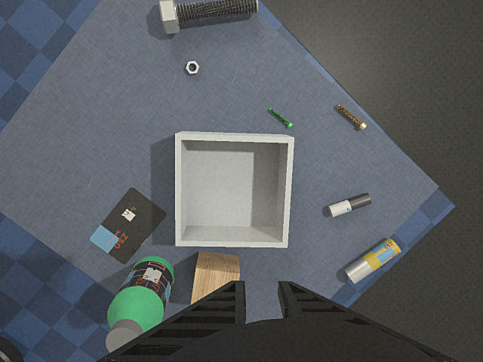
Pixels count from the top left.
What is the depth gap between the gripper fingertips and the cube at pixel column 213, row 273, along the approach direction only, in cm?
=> The cube at pixel column 213, row 273 lies ahead of the gripper tips, along the gripper axis, by 23.5 cm.
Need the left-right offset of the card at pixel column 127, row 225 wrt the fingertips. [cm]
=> To line the gripper up with the card at pixel column 127, row 225, it needs to move 14.2 cm left.
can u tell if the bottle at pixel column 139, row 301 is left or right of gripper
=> Compared with the jaws, the bottle at pixel column 139, row 301 is off to the left.
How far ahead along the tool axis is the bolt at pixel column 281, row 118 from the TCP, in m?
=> For the fingertips to be even with the bolt at pixel column 281, row 118, the arm must advance 0.279 m.
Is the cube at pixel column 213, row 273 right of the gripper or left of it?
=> Aligning the TCP with the cube at pixel column 213, row 273 requires a shift to the left.
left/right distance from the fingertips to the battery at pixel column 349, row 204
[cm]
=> The left-right offset of the battery at pixel column 349, row 204 with respect to the end effector is 12.6 cm right.
